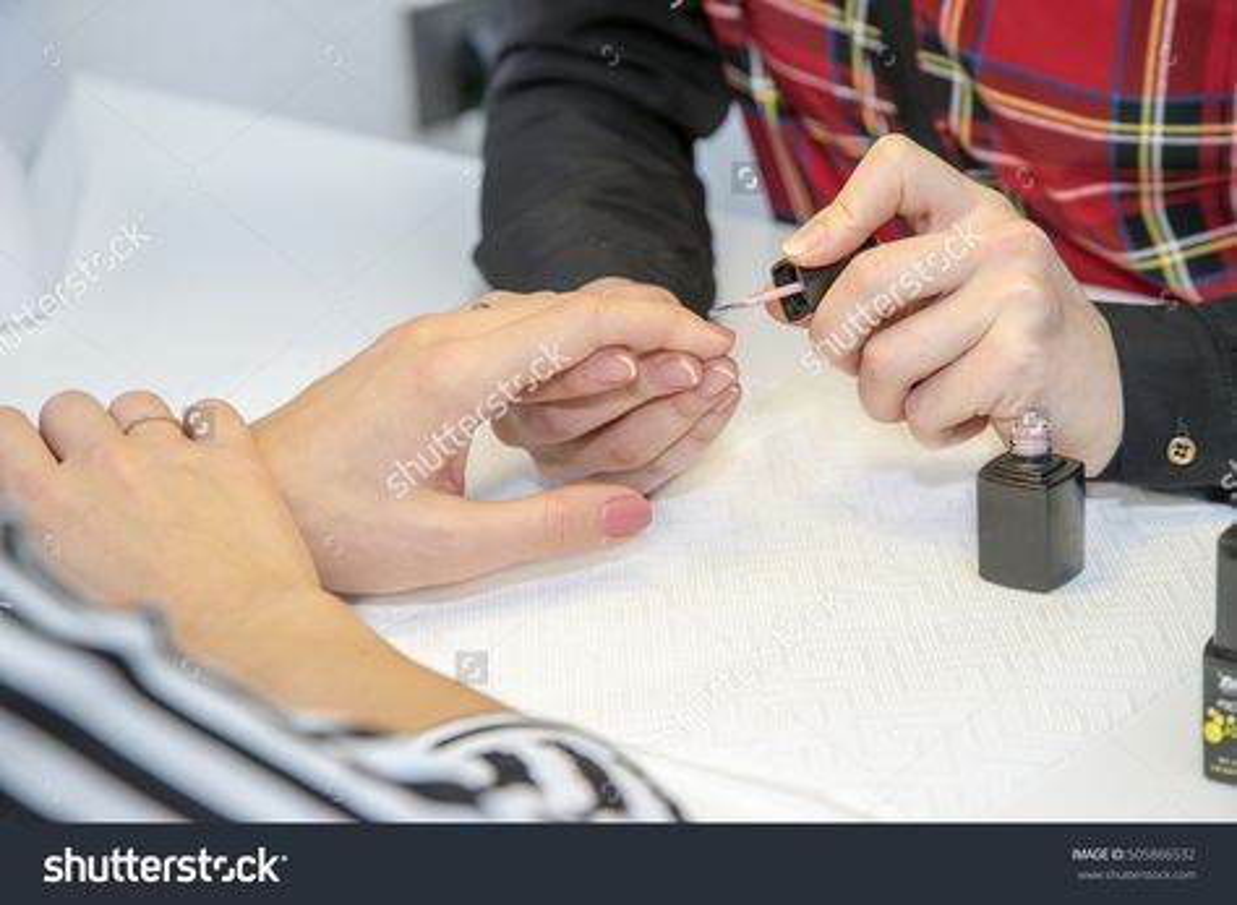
the nail polish bottle seen at (x=1032, y=512) end-to-end length: 5.1 cm
width across the nail polish bottle seen at (x=1032, y=512): 3.0 cm
the black bottle cap seen at (x=810, y=282) real width: 1.5 cm
the nail polish bottle seen at (x=1032, y=512) depth estimate: 84.9 cm
depth at the black bottle cap seen at (x=810, y=282): 88.1 cm
